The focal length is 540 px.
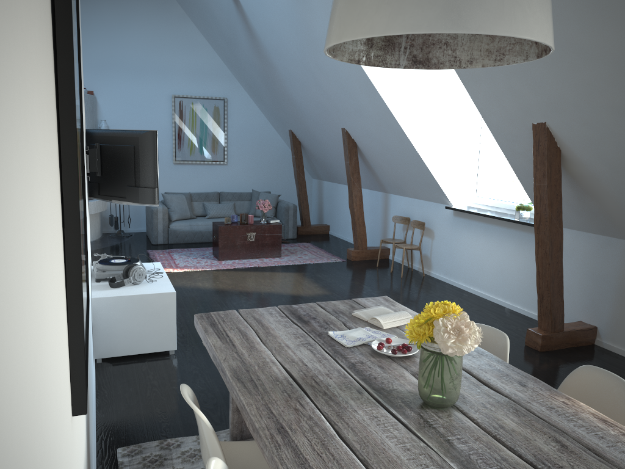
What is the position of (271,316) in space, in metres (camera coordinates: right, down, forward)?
(-0.21, 0.42, 2.76)

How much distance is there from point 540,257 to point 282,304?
253 cm

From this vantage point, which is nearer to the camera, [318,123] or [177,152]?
[318,123]

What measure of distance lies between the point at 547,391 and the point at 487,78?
9.75ft

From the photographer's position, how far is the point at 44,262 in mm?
646

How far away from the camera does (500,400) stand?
1.92 metres

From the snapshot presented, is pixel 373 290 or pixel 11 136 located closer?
pixel 11 136

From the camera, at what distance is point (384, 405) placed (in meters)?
1.86

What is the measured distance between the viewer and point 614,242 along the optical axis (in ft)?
14.8

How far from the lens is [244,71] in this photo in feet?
29.8

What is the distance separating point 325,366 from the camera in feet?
7.11

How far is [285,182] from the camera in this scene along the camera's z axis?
1050 cm

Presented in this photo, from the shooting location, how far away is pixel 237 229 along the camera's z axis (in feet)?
24.8

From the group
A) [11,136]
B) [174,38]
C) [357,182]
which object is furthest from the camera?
[174,38]

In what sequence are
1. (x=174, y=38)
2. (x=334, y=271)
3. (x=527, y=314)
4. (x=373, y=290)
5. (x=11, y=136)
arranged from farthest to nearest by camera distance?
(x=174, y=38), (x=334, y=271), (x=373, y=290), (x=527, y=314), (x=11, y=136)

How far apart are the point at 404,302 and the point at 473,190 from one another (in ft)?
5.57

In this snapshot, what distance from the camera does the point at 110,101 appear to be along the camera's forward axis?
9.11 meters

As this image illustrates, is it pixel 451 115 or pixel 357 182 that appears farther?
pixel 357 182

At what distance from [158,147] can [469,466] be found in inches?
349

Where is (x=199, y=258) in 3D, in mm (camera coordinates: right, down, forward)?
(-1605, 333, 7675)

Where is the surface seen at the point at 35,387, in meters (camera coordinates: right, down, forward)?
(-0.26, 0.14, 0.51)

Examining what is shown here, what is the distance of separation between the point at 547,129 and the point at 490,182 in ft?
51.8

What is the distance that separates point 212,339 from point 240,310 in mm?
447
